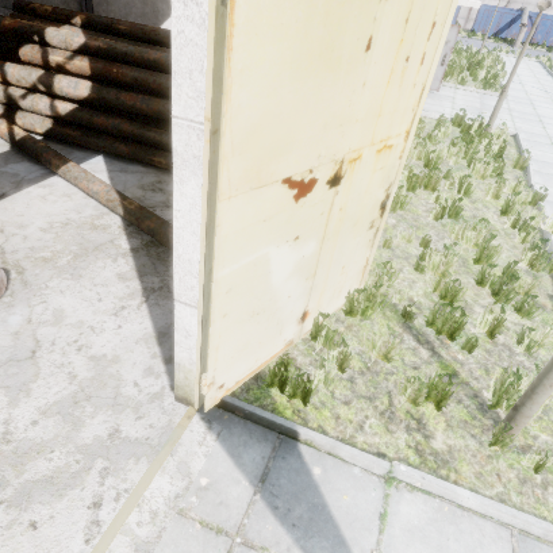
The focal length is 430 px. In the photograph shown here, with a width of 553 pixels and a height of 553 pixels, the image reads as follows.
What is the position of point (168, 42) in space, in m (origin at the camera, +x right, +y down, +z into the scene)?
(-1.94, -4.14, 7.88)

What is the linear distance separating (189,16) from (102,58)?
22.5 feet

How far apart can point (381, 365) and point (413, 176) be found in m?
5.16

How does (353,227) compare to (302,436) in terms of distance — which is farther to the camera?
(353,227)

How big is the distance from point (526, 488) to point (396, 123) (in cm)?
344

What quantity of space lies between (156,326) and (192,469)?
1.69 meters

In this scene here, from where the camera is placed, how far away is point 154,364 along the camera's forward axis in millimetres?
4182

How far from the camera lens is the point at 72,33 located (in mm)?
7786

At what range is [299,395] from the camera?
419 centimetres

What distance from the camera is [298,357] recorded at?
15.4ft

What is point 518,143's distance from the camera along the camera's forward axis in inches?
503

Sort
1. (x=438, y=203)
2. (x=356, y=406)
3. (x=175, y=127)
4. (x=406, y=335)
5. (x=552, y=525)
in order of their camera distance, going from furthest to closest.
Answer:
(x=438, y=203) → (x=406, y=335) → (x=356, y=406) → (x=552, y=525) → (x=175, y=127)

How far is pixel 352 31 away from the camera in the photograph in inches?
114

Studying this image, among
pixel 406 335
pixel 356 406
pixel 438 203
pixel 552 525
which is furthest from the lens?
pixel 438 203

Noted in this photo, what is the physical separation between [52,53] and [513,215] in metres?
8.83

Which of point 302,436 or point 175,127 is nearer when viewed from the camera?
point 175,127

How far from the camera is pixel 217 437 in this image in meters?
3.73

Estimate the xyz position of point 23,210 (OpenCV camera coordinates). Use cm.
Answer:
(-365, -94, 617)

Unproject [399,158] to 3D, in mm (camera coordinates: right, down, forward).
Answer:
(1236, -1173, 4486)

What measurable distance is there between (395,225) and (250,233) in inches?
202

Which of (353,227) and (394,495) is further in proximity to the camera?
(353,227)

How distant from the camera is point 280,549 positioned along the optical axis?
3059 mm

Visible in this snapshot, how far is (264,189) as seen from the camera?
293 centimetres
